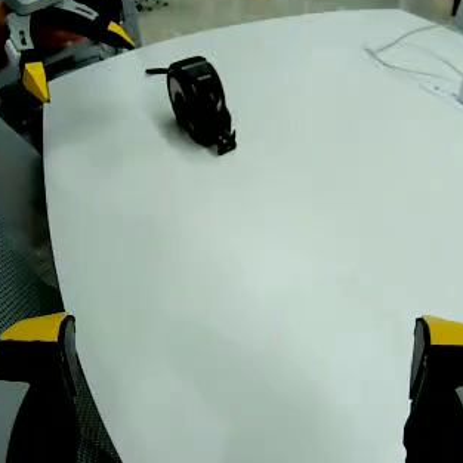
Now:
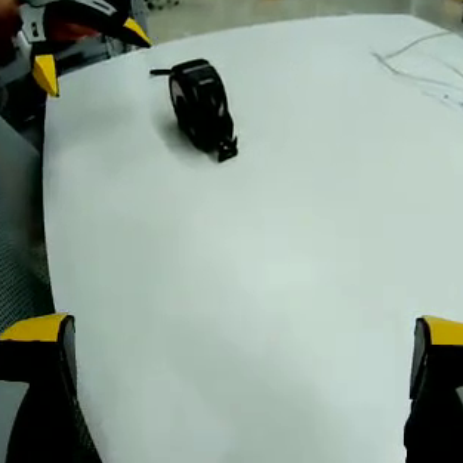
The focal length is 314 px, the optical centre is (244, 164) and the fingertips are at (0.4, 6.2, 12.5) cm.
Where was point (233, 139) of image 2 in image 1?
[231, 132]
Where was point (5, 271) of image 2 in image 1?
[9, 270]
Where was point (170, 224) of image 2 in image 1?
[174, 217]
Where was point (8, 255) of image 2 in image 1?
[11, 254]
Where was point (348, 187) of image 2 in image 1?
[345, 177]
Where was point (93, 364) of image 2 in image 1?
[94, 363]
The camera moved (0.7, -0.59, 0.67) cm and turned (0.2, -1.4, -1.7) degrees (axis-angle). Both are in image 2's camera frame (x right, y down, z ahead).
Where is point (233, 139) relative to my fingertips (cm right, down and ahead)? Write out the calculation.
In image 1: (231, 132)
Lens distortion: small
Corrected for the turn = (231, 132) rotated by (-0.2, 1.4, 1.7) degrees = (240, 133)
Shift in x = 240 - 233 = 7 px, too small to triangulate
Estimated depth ≈ 33.2 cm
Right of the camera = (x - centre x) × depth / focal length = (233 - 244) × 33.2 / 314 = -1.2 cm
Down from the camera = (y - centre y) × depth / focal length = (139 - 164) × 33.2 / 314 = -2.6 cm
Offset = (right, down, depth) - fingertips = (-1.2, -2.6, 33.2) - (0.4, 6.2, 12.5) = (-1.6, -8.8, 20.7) cm
Between the fingers? no
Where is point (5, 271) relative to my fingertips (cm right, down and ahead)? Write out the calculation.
In image 1: (9, 270)
Lens distortion: too large to triangulate
Estimated depth ≈ 20.2 cm
Right of the camera ≈ -20.7 cm
Down from the camera ≈ 9.3 cm
Offset = (right, down, depth) - fingertips = (-20.7, 9.3, 20.2) - (0.4, 6.2, 12.5) = (-21.1, 3.1, 7.7) cm
Between the fingers? no
